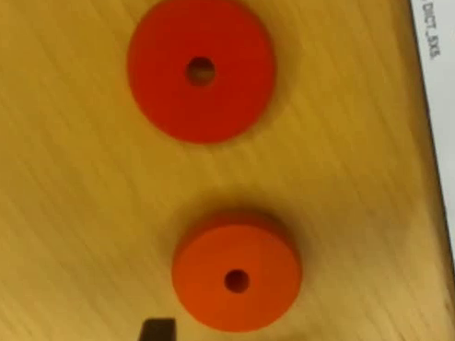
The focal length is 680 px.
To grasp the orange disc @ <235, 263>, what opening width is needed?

Approx. 3.6 centimeters

